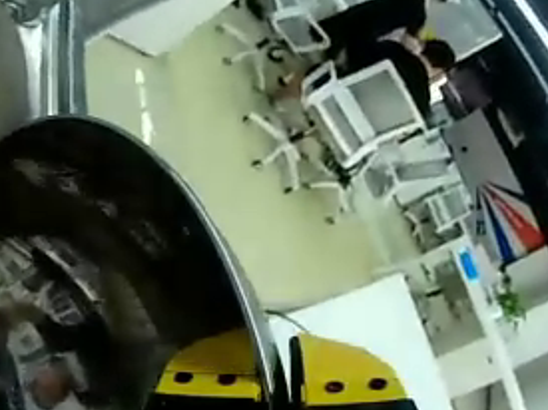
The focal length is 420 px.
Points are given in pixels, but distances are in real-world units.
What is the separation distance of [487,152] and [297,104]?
269.1 centimetres

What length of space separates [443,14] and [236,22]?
7.099 ft

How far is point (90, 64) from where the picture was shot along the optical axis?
63.06 inches

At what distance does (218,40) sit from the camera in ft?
9.228

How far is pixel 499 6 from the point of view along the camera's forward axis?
12.052 ft

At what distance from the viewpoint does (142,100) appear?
1.836 metres

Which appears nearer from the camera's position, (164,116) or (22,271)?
(22,271)

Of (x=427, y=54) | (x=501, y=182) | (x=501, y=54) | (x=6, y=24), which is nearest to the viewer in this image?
(x=6, y=24)

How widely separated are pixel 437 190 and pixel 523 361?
247.2 centimetres

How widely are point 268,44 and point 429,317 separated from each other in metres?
3.176

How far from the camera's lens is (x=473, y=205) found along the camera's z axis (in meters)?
4.716

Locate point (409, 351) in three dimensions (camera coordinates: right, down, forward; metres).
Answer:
(0.347, 0.399, 1.033)

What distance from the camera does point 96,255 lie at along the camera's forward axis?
0.156m

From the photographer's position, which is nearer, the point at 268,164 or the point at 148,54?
the point at 148,54

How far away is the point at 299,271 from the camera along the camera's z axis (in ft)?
8.173

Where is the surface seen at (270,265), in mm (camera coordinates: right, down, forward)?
(-22, 325, 2233)

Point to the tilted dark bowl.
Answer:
(60, 315)

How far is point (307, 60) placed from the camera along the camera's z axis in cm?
297.2
